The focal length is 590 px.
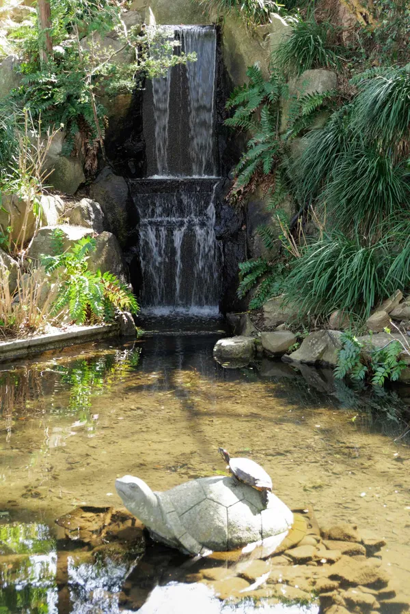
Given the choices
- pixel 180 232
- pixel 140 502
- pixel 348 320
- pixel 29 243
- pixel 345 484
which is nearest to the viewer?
pixel 140 502

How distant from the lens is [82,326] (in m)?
7.30

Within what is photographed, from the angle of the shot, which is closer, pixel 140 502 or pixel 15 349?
pixel 140 502

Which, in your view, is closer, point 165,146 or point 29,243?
point 29,243

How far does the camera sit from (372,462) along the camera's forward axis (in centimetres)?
388

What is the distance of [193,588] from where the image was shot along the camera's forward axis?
259 centimetres

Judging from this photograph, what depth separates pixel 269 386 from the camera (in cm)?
561

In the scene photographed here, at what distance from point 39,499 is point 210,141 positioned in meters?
8.17

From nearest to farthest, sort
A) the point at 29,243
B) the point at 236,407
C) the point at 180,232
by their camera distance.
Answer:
the point at 236,407 < the point at 29,243 < the point at 180,232

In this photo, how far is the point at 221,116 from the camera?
10406 mm

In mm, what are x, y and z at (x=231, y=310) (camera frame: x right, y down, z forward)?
(398, 47, 8922)

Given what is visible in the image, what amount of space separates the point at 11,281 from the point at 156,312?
2551 mm

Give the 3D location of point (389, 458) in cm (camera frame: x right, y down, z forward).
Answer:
(124, 101, 395)

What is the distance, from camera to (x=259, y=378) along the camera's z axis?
5902mm

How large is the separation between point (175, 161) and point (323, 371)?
5646mm

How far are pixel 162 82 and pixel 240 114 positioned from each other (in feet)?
7.42

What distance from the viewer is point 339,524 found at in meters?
3.07

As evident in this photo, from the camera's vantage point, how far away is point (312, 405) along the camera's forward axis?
200 inches

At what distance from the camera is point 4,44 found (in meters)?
10.7

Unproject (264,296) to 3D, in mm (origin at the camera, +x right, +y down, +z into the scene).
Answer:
(769, -138, 7676)

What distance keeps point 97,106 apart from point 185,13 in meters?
3.41

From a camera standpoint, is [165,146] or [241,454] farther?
[165,146]

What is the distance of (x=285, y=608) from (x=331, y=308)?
4393 millimetres
